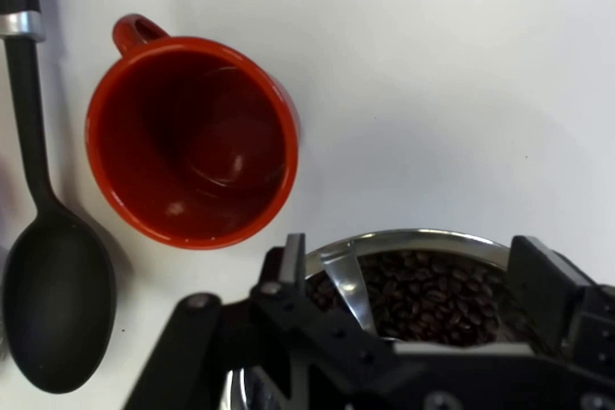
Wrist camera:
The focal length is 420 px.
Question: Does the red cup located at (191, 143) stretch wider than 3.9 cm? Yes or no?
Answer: Yes.

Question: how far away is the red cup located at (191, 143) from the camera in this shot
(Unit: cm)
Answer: About 26 cm.

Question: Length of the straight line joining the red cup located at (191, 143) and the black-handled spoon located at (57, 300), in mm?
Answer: About 131 mm.

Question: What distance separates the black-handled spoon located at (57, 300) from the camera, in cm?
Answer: About 26 cm.

